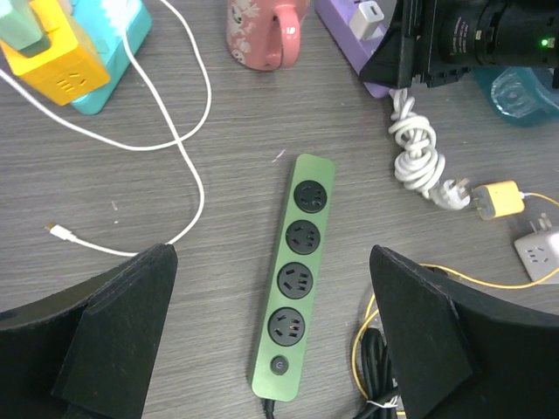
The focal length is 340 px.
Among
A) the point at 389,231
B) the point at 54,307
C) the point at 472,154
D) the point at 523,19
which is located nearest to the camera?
the point at 54,307

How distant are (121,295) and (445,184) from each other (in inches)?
15.03

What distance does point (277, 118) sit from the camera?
0.412m

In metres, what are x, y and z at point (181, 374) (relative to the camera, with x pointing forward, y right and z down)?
(0.327, -0.095, 0.157)

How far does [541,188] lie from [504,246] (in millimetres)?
110

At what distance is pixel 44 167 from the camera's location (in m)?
0.350

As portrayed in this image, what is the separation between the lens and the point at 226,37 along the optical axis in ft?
1.353

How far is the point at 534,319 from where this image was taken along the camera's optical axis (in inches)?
2.68

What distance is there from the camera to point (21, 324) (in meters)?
0.065

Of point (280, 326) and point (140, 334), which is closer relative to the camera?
point (140, 334)

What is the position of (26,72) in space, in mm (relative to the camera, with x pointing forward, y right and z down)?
(284, -213, -116)

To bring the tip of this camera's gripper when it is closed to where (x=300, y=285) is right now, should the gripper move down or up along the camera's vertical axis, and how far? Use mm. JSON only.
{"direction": "down", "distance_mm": 55}

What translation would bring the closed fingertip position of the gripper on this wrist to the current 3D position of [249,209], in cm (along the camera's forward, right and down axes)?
(23.0, -3.1, -2.1)

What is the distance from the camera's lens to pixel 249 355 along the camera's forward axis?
0.343 meters

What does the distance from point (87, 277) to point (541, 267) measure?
0.499 meters

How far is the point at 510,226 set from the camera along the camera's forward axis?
0.435 meters

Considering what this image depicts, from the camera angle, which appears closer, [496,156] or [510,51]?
[510,51]

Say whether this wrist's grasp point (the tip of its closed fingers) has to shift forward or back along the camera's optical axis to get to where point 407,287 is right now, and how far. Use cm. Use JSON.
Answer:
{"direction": "back", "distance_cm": 4.2}

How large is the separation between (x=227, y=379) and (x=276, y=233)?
0.154 metres

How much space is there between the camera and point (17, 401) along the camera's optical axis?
0.063 m

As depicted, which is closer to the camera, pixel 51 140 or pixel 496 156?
pixel 51 140

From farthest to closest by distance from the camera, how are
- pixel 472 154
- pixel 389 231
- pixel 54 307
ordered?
1. pixel 472 154
2. pixel 389 231
3. pixel 54 307

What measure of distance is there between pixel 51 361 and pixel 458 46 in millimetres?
372

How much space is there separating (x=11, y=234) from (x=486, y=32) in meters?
0.472

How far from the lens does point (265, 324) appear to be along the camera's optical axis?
32.6cm

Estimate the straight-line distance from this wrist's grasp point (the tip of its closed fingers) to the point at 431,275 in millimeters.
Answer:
66

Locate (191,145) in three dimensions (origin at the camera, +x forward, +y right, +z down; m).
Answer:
(0.385, -0.100, -0.074)
